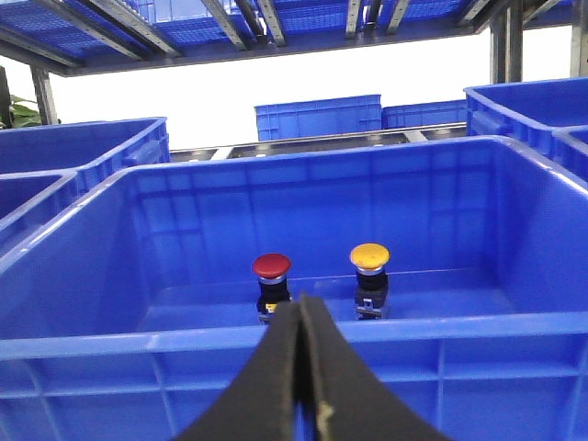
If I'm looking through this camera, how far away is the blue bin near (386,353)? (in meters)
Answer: Approx. 0.217 m.
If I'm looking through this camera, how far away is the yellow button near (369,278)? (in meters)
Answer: Approx. 0.452 m.
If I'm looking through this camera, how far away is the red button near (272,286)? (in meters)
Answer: Approx. 0.457 m.
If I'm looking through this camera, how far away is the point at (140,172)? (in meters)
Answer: Approx. 0.521 m.
